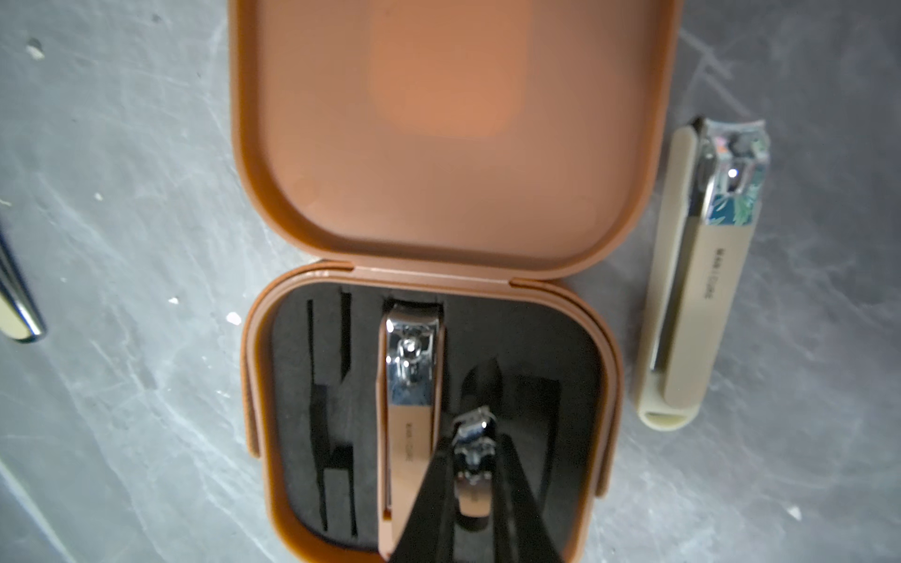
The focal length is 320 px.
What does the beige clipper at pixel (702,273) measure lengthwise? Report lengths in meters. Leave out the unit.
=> 0.087
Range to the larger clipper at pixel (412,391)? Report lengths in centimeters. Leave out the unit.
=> 9.1
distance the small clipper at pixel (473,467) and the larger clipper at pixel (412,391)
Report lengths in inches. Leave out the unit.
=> 1.0
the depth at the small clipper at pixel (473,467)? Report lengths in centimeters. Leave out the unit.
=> 8.8
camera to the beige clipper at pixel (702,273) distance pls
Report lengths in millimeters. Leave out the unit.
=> 86
